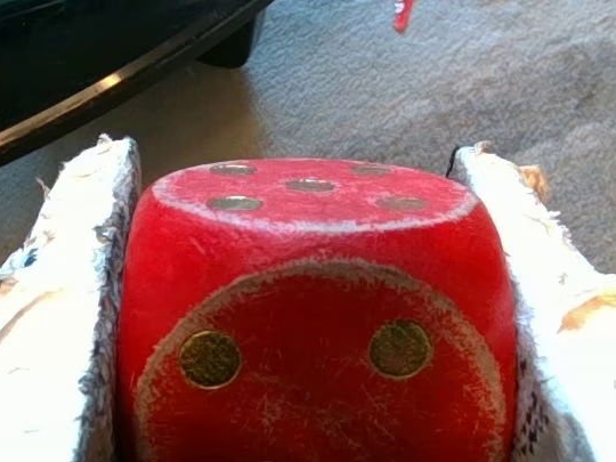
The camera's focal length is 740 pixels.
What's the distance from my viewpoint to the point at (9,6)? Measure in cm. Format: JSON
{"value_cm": 29}
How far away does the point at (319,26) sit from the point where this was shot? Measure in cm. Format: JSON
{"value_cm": 80}
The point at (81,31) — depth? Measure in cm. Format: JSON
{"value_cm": 29}
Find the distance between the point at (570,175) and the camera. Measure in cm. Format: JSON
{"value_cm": 75}
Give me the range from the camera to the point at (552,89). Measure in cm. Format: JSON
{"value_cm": 78}
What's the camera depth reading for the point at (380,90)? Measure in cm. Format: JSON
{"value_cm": 77}
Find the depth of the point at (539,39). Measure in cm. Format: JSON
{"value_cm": 79}
